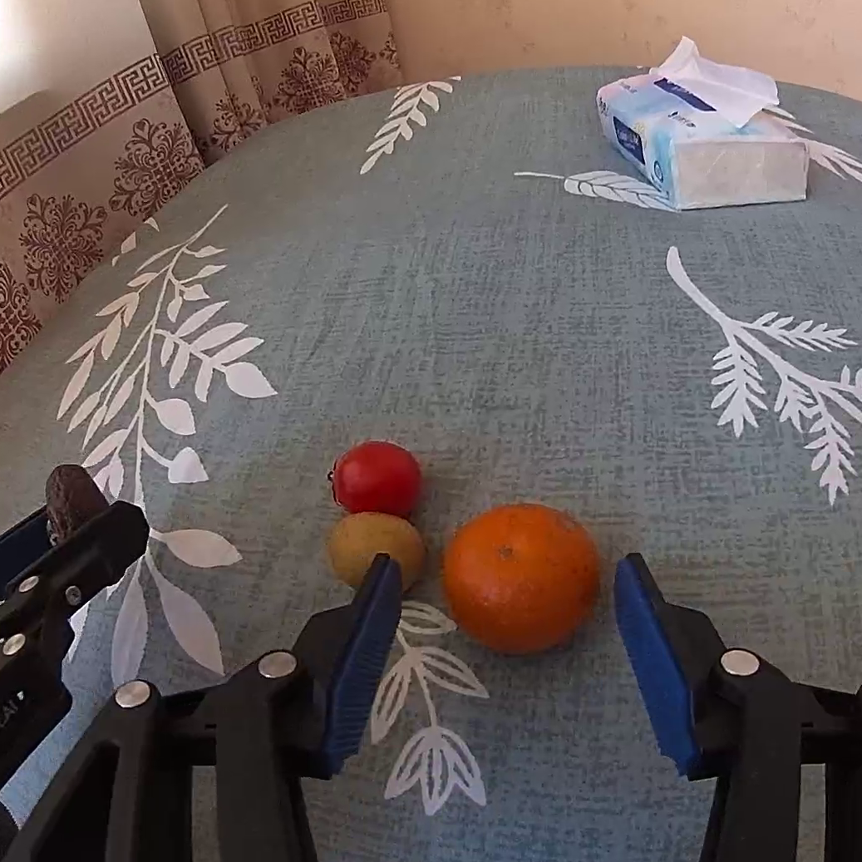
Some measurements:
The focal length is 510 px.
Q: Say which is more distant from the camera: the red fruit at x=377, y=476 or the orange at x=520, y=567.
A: Checking the red fruit at x=377, y=476 against the orange at x=520, y=567, the farther from the camera turns out to be the red fruit.
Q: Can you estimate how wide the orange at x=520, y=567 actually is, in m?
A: The true width of the orange at x=520, y=567 is 0.038 m.
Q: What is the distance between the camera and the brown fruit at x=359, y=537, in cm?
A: Measured from the camera, the brown fruit at x=359, y=537 is 13.5 cm away.
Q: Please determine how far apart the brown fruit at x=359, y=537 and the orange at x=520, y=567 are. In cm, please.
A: In the real scene, the brown fruit at x=359, y=537 and the orange at x=520, y=567 are separated by 4.8 cm, point to point.
